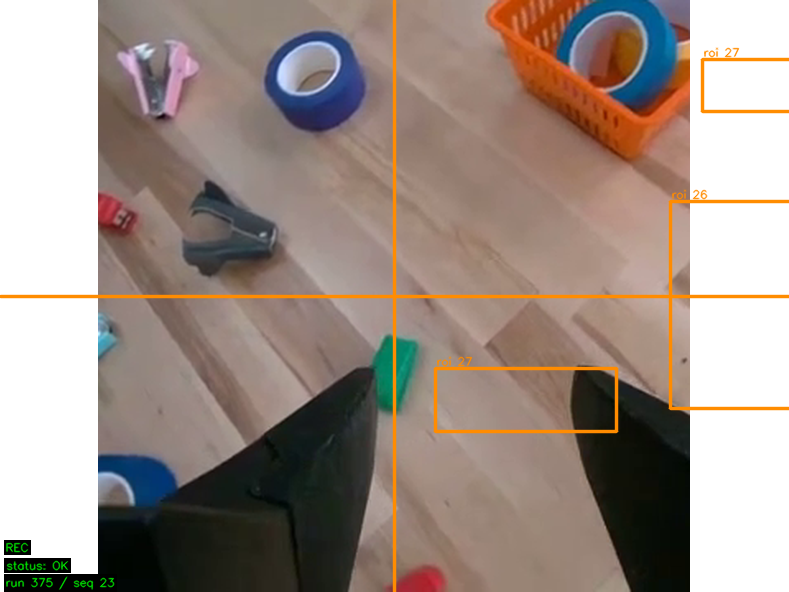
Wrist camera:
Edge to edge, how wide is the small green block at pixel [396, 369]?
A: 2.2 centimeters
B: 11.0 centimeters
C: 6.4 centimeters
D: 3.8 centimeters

A

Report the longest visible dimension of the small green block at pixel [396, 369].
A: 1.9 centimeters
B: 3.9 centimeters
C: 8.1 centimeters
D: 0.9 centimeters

B

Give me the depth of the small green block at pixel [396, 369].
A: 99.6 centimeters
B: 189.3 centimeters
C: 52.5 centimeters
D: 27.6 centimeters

D

